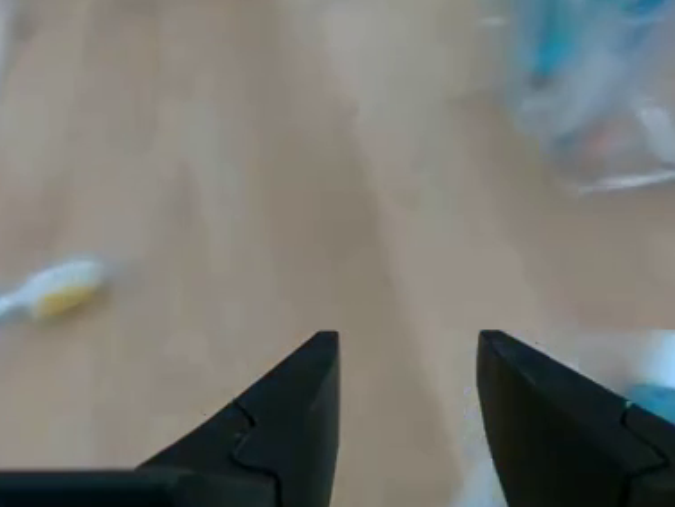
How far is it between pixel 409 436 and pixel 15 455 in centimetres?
13.6

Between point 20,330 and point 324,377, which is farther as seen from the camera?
point 20,330

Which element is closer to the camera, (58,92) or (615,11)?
(615,11)

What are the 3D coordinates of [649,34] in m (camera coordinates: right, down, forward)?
(0.097, -0.068, 0.176)

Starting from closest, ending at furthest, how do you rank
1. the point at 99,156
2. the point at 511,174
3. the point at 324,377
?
the point at 324,377
the point at 511,174
the point at 99,156

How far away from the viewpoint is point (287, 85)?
0.988ft

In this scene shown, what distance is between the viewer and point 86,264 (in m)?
0.24

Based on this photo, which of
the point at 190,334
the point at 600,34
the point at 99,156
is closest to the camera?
the point at 600,34

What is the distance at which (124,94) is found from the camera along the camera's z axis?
0.32 metres

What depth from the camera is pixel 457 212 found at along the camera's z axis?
236 mm

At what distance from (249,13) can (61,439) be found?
10.16 inches

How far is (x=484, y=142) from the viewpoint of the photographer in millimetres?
257

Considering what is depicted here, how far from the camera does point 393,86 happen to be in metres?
0.29

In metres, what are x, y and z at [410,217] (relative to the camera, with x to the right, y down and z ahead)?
(0.030, -0.015, 0.237)

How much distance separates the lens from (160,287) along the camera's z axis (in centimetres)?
23.5

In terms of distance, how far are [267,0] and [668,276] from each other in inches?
10.82

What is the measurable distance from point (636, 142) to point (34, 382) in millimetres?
260

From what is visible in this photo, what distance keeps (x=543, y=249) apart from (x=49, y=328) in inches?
7.70

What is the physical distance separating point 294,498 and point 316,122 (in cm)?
23.3

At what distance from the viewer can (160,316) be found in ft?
0.74

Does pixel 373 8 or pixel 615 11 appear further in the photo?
pixel 373 8

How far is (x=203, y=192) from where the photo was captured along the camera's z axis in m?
0.26

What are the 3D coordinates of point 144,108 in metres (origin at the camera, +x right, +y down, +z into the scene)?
(-0.102, -0.077, 0.307)
